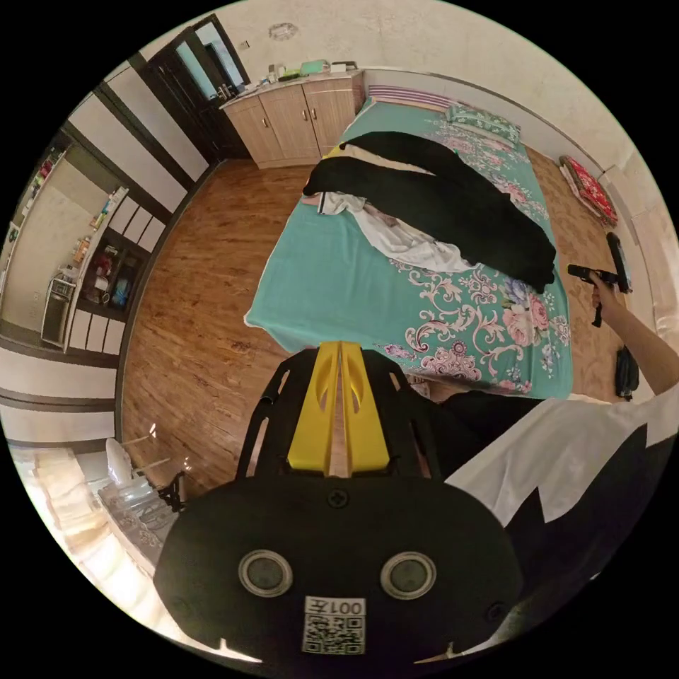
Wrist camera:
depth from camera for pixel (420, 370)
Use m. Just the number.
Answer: 0.717
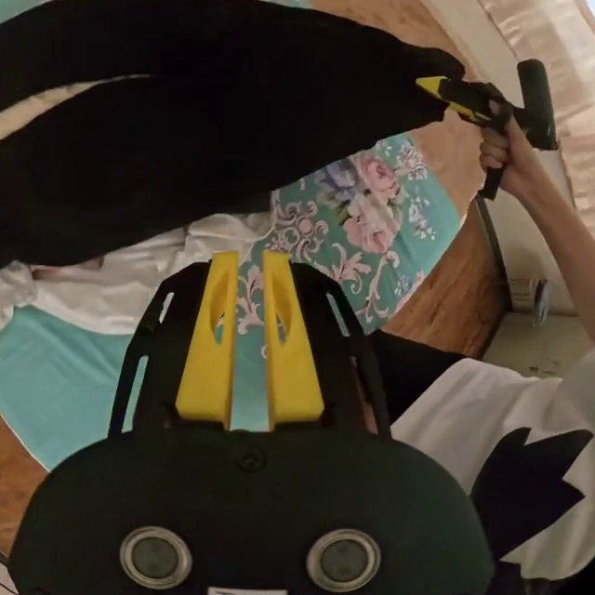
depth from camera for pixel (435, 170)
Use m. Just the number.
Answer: 0.930
